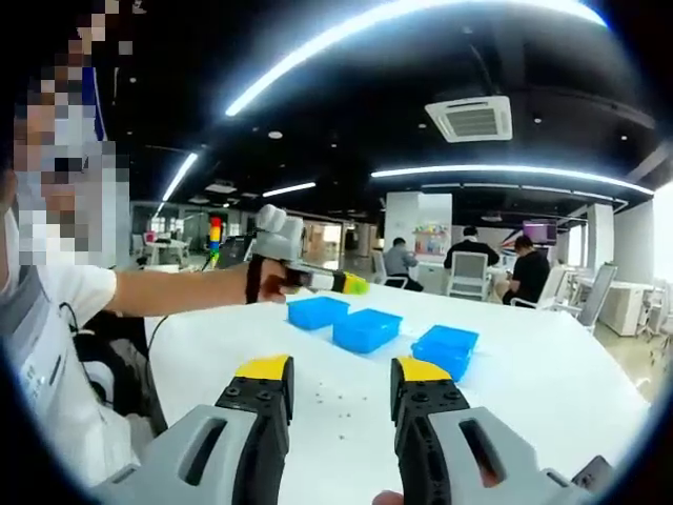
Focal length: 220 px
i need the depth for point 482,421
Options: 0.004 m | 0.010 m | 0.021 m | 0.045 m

0.045 m

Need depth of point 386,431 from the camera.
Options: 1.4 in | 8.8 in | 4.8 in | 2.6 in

8.8 in

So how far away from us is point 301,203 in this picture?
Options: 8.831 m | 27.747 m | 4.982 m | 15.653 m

4.982 m

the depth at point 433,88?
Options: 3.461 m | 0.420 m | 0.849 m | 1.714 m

1.714 m

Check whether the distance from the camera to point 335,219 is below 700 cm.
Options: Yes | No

Yes

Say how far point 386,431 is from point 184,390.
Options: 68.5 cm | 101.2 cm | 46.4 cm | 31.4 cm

31.4 cm

